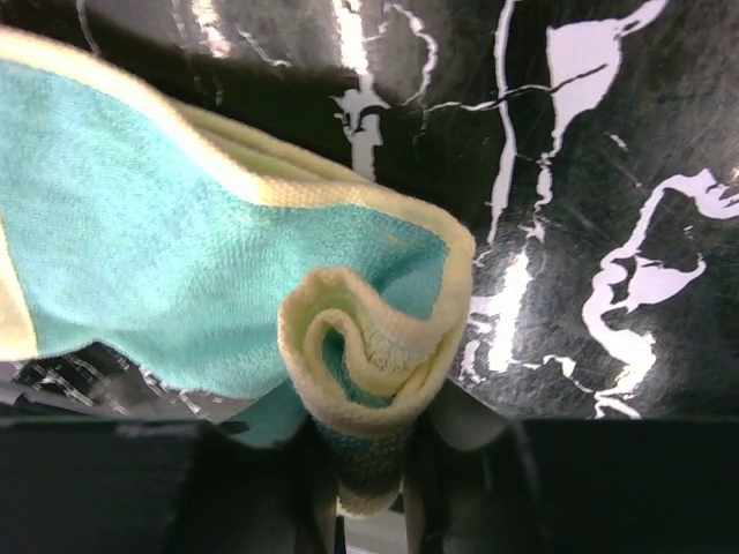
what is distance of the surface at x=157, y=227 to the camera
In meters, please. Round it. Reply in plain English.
From where the picture was taken, the surface at x=157, y=227 is about 0.14 m away.
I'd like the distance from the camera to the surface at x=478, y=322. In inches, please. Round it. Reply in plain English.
The surface at x=478, y=322 has a depth from the camera of 6 in.
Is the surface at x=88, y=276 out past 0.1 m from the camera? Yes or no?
yes
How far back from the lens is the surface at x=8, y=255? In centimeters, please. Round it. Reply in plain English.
From the lens, the surface at x=8, y=255 is about 16 cm away.
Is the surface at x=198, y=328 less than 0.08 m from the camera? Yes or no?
no
